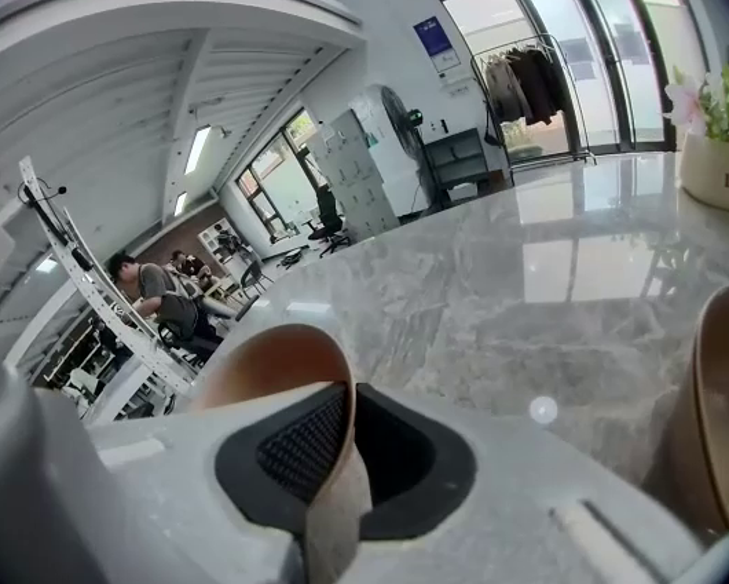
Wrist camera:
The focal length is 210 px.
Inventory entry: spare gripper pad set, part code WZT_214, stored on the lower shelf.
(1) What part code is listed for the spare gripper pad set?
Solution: WZT_214
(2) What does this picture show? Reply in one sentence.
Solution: A gripper with dark pads holds the rim of a brownish container over a shiny grey marbled table, in a bright workshop-like room with people in the background.
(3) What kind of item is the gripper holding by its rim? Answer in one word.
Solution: Bowl
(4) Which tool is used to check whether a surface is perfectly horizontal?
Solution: A spirit level
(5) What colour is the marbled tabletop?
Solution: Grey
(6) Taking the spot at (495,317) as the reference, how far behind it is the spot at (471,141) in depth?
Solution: That's about 1872 mm.
